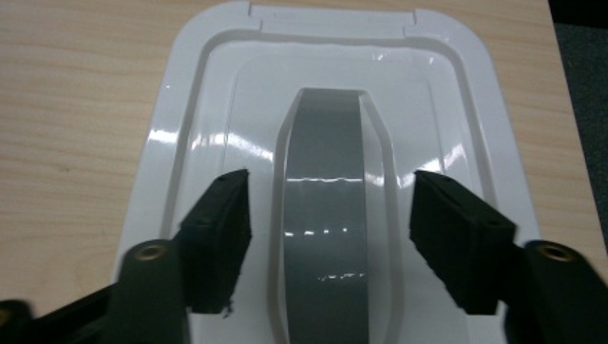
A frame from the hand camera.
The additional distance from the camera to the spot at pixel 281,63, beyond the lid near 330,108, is 4.6 cm.
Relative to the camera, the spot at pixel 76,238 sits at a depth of 13.4 cm.
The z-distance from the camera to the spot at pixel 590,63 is 94.8 cm.
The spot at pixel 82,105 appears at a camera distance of 15.9 cm.
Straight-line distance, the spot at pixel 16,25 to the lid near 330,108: 19.3 cm.
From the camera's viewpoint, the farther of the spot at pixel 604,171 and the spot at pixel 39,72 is the spot at pixel 604,171.
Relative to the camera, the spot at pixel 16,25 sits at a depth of 17.7 cm.
